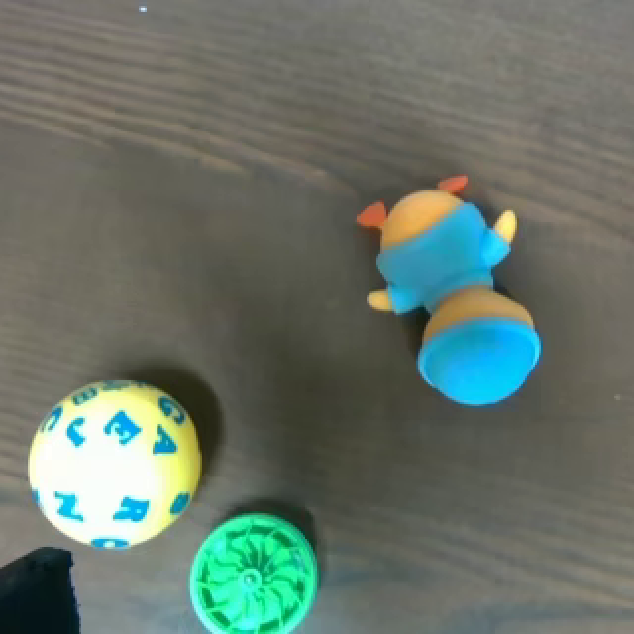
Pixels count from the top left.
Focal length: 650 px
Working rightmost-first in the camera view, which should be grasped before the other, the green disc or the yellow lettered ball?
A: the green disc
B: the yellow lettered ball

A

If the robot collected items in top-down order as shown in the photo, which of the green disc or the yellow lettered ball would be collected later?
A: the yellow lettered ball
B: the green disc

B

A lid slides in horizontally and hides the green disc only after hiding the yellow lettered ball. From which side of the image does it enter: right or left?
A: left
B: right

A

